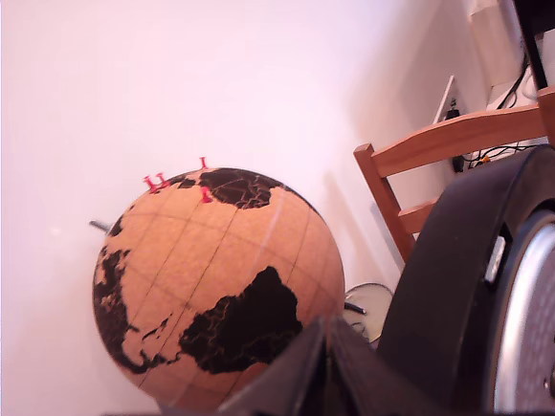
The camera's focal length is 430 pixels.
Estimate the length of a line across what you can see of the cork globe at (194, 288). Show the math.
True span ≈ 21.6 cm
Opposite edges: (110, 356), (305, 201)
Span in the image = sqrt((305 - 110)^2 + (356 - 201)^2) = 249 px
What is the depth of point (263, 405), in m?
0.081
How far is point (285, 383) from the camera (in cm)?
9.0
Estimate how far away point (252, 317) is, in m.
0.342
